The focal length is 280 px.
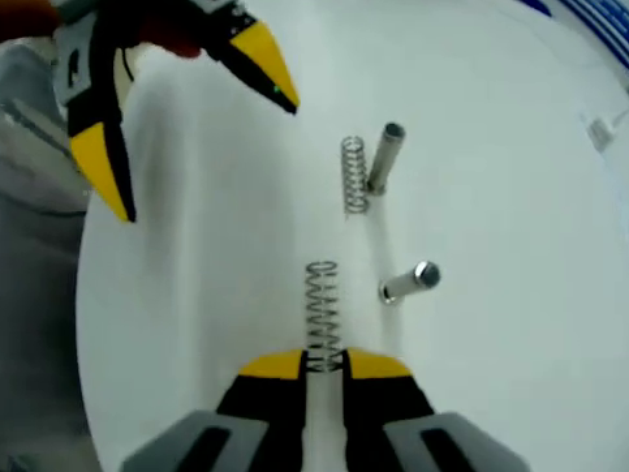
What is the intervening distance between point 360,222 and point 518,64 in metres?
0.351

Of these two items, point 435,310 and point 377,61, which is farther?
point 377,61

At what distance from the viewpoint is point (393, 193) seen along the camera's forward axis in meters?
0.181

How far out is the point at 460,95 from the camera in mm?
215

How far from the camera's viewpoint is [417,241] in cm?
17.0

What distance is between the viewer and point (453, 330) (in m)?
0.152

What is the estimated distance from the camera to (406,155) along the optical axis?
19.1 centimetres

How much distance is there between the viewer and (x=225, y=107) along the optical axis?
0.681ft

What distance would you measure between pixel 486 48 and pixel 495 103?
129 mm

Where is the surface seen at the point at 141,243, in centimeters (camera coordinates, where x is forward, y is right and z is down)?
(17.1, -12.6, 0.7)

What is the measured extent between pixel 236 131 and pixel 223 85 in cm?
6.4

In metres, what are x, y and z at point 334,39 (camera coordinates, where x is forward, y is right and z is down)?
(0.240, 0.019, -0.211)

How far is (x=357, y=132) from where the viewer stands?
0.198m

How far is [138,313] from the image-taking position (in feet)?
0.511

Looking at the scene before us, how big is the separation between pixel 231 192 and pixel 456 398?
206 mm

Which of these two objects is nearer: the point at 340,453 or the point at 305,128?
the point at 340,453

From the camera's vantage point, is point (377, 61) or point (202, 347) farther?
point (377, 61)

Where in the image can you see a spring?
(322, 307)
